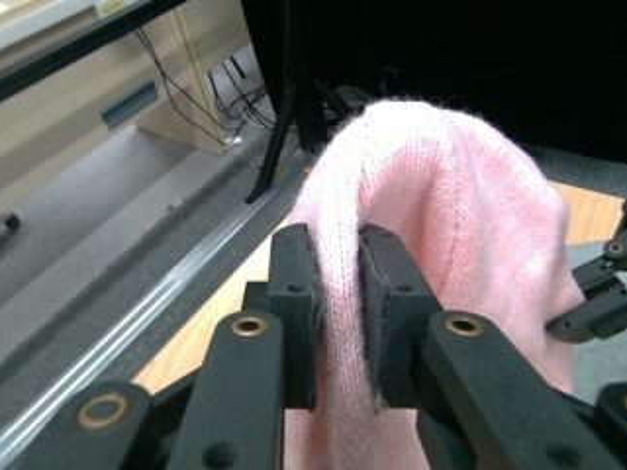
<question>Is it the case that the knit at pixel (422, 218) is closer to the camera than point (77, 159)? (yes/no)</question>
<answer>yes</answer>
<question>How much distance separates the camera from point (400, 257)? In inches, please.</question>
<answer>4 in</answer>
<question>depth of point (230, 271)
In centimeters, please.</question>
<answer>127 cm</answer>
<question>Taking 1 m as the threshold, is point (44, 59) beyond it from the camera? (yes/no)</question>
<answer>no</answer>
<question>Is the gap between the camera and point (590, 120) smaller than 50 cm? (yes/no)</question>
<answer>no</answer>
